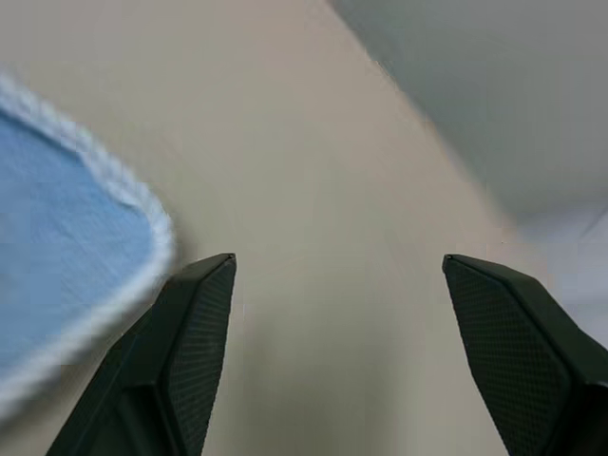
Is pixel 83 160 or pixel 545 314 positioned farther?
pixel 83 160

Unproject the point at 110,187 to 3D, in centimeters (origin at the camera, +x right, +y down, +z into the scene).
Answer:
(-8.3, -1.8, 16.4)

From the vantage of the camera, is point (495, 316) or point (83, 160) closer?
point (495, 316)

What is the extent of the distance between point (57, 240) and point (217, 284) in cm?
9.5

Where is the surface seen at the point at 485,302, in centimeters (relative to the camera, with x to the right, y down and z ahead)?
(4.0, 1.6, 8.0)

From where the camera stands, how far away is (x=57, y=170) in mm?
153

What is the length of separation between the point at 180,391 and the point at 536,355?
61mm

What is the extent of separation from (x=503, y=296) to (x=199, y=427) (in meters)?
0.064

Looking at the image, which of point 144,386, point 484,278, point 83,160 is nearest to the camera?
point 144,386

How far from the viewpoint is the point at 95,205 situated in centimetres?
15.7

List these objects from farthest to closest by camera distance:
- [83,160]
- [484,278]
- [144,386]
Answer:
1. [83,160]
2. [484,278]
3. [144,386]

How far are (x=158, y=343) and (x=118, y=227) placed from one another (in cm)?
11.3

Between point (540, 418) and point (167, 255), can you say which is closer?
point (540, 418)

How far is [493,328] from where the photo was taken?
7.7cm

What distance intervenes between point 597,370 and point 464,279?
0.119 ft

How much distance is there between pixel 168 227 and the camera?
170 millimetres

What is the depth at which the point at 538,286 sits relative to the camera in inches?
2.87

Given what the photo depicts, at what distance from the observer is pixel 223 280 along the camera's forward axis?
0.092 metres

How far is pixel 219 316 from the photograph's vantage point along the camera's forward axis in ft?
0.293

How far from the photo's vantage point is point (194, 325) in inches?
2.70

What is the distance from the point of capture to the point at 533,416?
0.064 m

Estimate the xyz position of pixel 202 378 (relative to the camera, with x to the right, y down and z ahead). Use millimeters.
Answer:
(-19, 30, 74)
